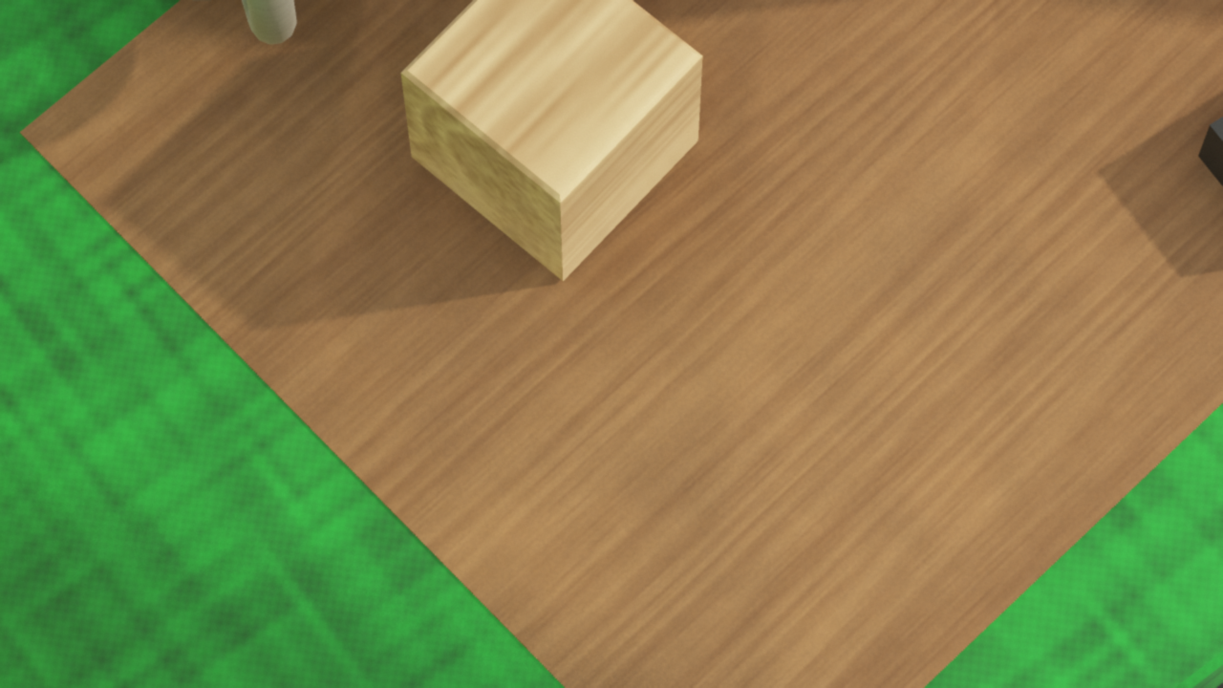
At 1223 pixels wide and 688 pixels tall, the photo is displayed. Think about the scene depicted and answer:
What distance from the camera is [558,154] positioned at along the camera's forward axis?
0.75 meters

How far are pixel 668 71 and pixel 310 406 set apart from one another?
0.355 ft

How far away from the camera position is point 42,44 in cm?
81.0

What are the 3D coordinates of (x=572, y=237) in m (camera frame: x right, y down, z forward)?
(-0.008, -0.023, 0.771)

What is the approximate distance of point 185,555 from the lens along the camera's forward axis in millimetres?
766

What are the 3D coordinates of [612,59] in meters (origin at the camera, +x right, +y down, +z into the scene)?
(0.000, -0.061, 0.757)

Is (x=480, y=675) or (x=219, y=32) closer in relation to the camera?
(x=480, y=675)

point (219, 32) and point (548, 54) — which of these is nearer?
point (548, 54)

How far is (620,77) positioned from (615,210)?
0.128 ft

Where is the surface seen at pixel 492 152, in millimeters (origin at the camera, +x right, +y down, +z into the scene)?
(-25, -41, 753)

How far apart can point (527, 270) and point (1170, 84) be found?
15.3 cm

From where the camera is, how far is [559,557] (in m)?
0.77

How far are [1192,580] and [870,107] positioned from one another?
13.0 cm

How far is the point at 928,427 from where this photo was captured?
0.78 metres

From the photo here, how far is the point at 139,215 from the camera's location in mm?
794

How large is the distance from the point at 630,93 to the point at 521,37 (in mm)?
27

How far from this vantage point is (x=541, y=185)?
748mm

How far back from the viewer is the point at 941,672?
2.481ft

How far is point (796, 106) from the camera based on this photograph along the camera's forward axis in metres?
0.80

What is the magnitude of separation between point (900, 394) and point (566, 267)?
79 mm
